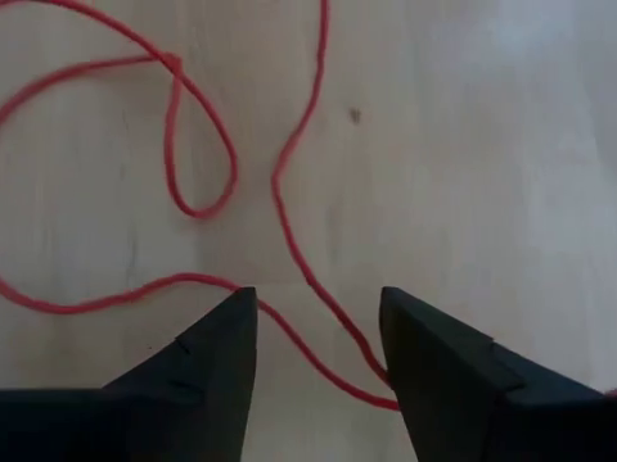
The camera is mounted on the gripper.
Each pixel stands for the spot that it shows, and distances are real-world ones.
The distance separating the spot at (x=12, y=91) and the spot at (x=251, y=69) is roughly 7.5 centimeters.
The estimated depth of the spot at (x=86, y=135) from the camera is 12.3 centimeters.
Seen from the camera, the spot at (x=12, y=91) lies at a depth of 11.8 centimeters.
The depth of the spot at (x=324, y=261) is 14.0 centimeters.
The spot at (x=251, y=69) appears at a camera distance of 14.4 centimeters.
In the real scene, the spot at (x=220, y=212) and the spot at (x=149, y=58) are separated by 5.6 centimeters, point to point.
